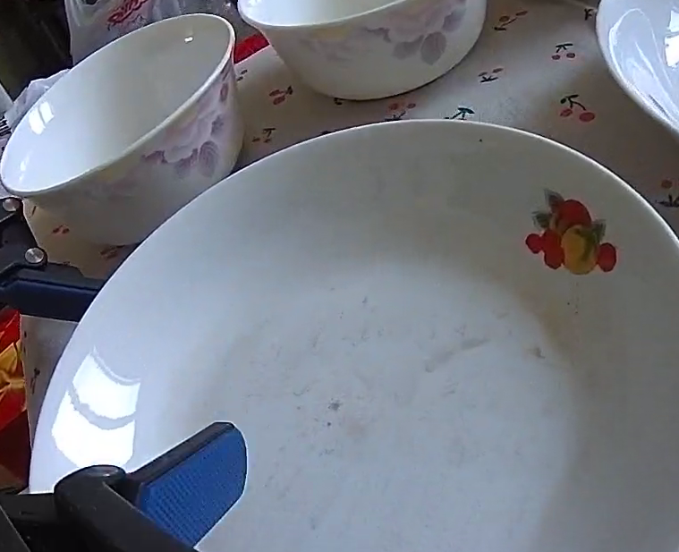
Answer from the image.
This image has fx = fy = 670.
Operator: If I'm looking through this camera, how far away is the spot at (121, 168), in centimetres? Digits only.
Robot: 22.0
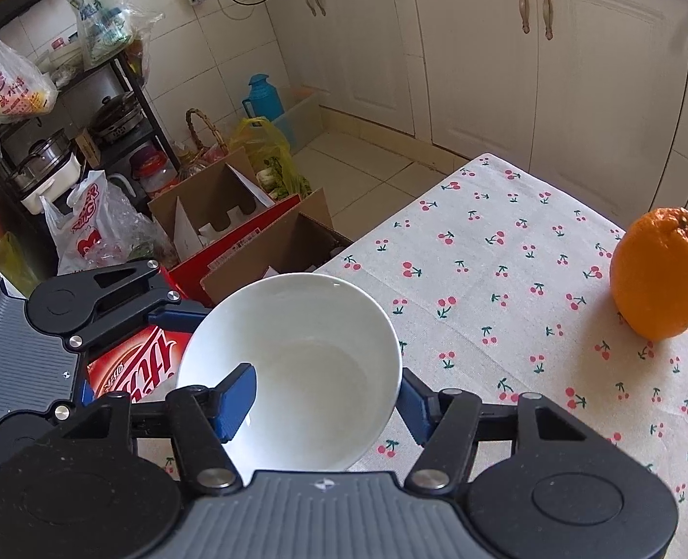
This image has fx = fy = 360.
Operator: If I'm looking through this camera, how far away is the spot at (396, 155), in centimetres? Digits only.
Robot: 136.1
